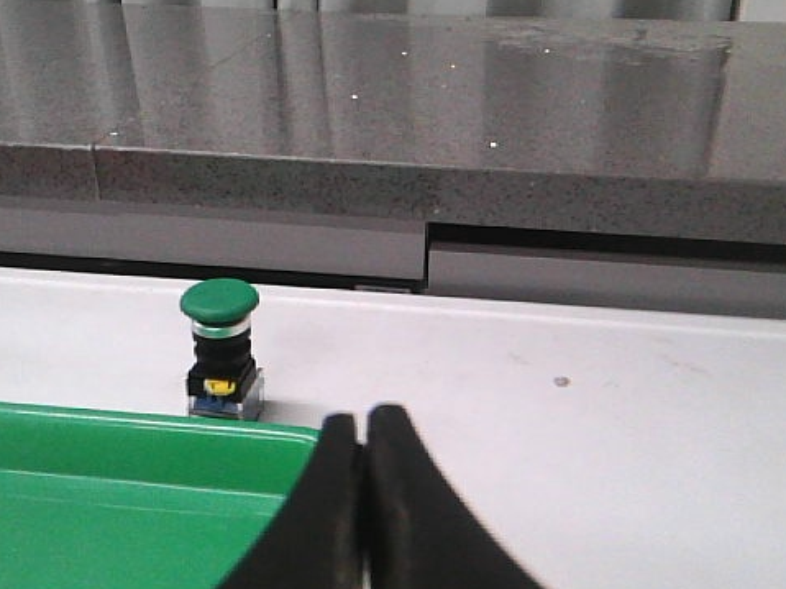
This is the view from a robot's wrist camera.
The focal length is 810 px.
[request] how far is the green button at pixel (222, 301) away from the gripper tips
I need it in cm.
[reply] about 28.4 cm
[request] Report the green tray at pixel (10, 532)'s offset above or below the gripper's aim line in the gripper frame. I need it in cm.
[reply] down by 16.8 cm
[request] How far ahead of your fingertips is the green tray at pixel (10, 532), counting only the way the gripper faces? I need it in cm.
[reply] about 18.9 cm
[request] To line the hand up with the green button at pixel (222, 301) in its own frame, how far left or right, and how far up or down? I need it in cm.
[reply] left by 7.1 cm and down by 9.0 cm
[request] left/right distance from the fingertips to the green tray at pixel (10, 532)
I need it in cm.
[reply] left by 15.5 cm
